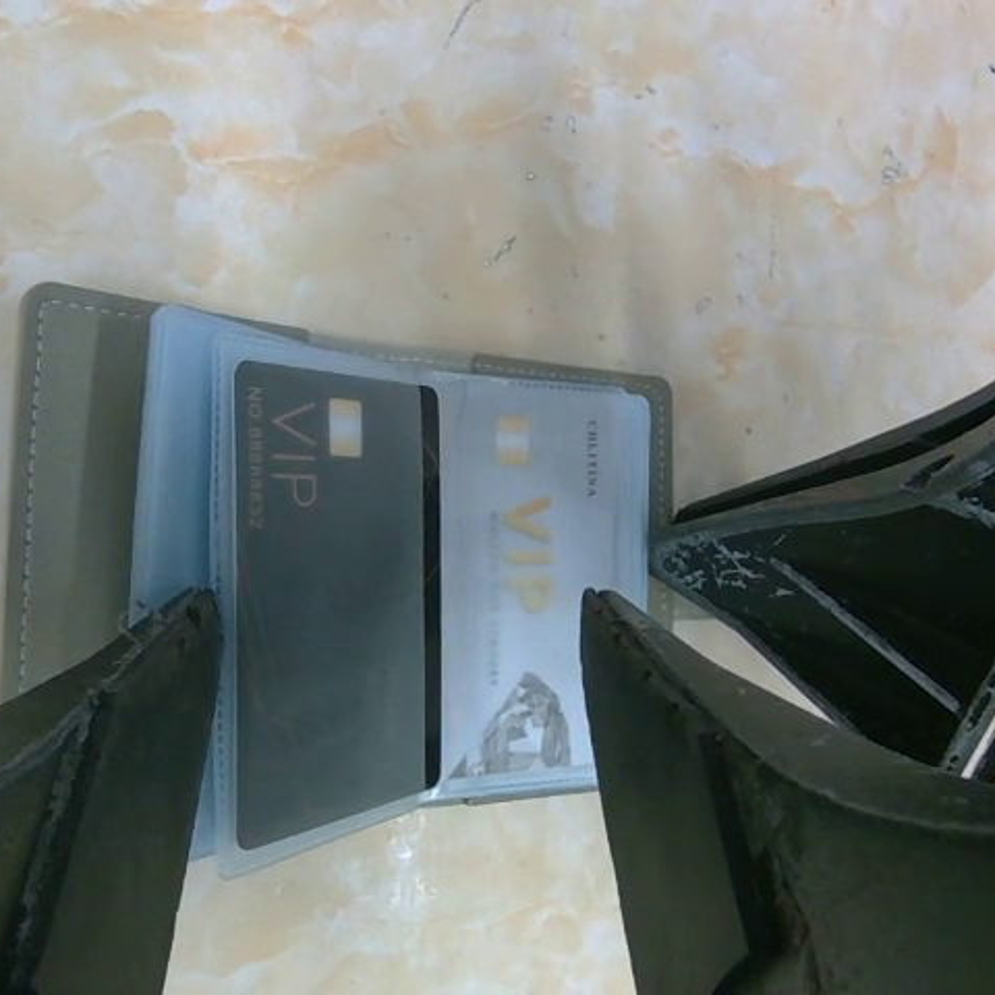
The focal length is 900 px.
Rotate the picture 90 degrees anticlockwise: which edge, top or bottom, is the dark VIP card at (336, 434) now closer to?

bottom

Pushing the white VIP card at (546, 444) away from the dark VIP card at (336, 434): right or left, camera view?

right

